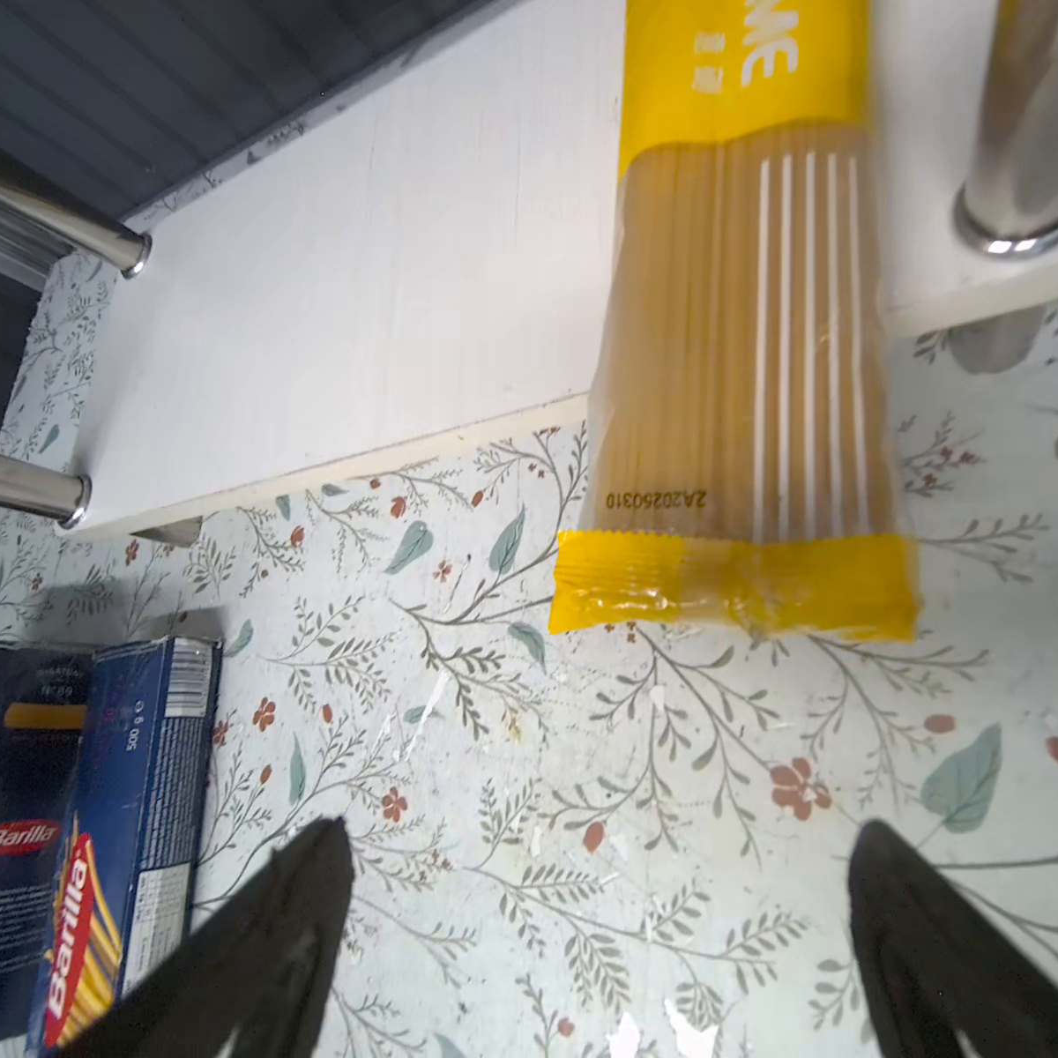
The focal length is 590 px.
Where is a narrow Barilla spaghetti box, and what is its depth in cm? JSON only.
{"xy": [132, 821], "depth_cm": 29.7}
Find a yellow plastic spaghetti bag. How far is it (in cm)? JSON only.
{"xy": [744, 516], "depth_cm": 13.7}
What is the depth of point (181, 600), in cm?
38.3
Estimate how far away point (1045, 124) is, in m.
0.12
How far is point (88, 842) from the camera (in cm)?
29.8
